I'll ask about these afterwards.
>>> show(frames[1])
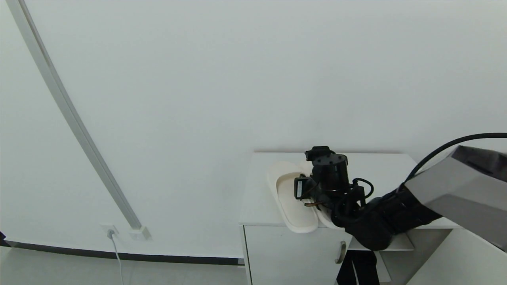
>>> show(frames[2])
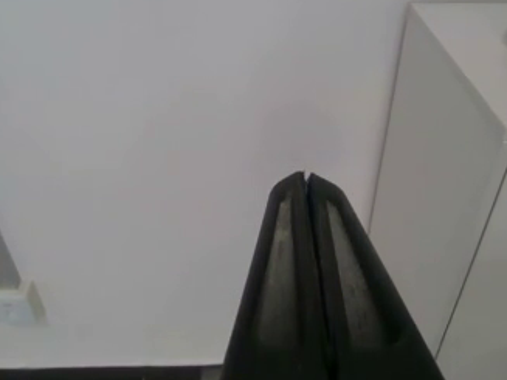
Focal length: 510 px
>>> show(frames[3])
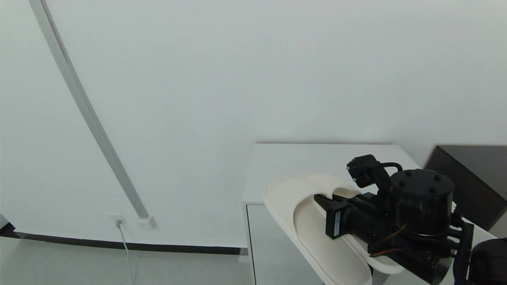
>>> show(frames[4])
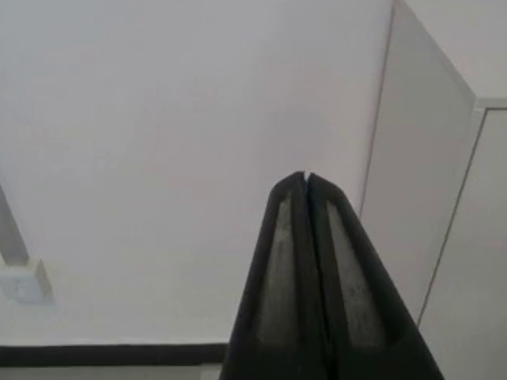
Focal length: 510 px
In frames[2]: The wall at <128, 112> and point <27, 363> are 23.1 in apart.
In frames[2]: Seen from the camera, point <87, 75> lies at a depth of 23.3 in.
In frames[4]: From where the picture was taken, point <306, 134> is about 28.0 in away.
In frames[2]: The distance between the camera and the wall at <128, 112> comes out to 24.4 in.
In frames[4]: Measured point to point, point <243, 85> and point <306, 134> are 4.4 in apart.
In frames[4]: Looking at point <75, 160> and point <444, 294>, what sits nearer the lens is point <444, 294>.
